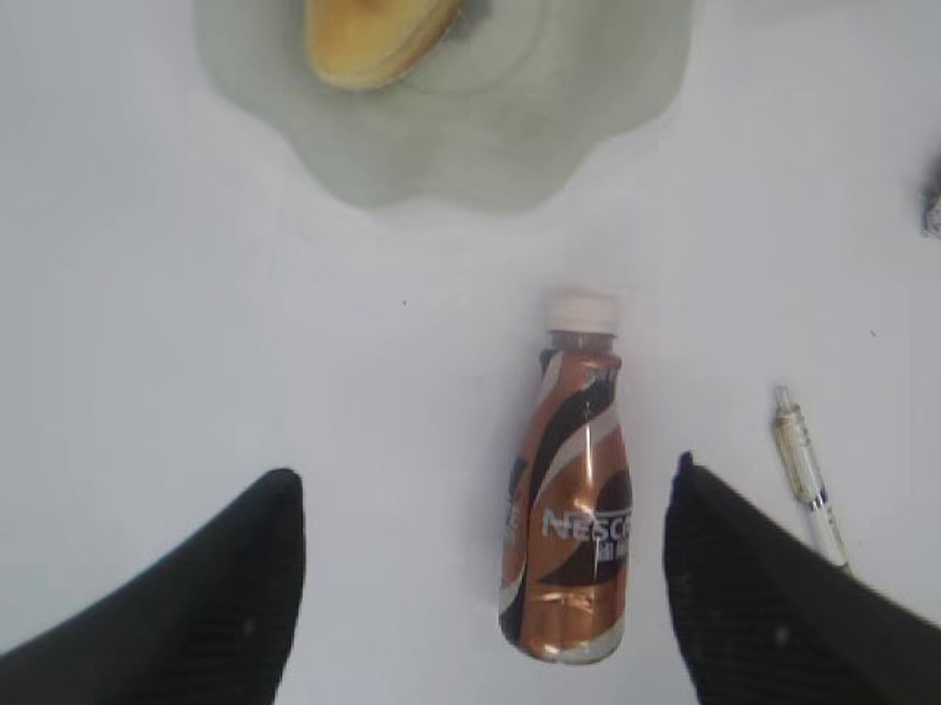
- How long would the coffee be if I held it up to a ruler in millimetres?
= 159
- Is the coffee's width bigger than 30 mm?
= yes
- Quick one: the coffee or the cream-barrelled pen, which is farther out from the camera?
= cream-barrelled pen
